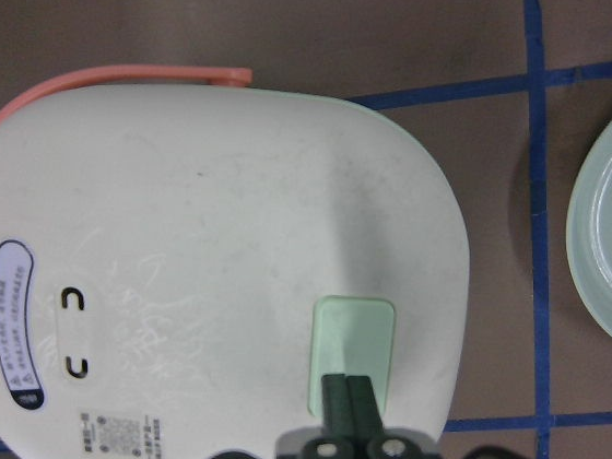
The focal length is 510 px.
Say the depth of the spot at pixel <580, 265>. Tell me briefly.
In camera coordinates, the spot at pixel <580, 265> has a depth of 31.0 cm.
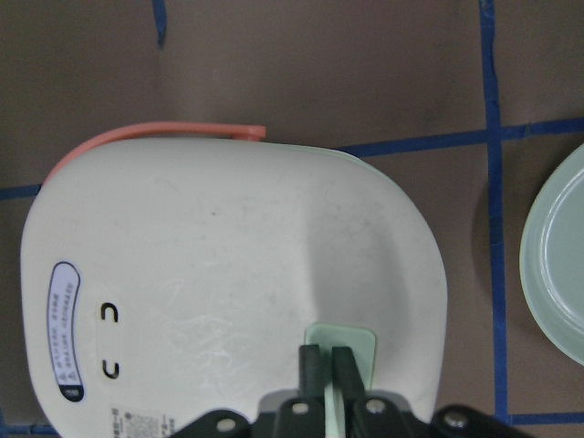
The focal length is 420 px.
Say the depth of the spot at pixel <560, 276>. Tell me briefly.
In camera coordinates, the spot at pixel <560, 276> has a depth of 31.3 cm.
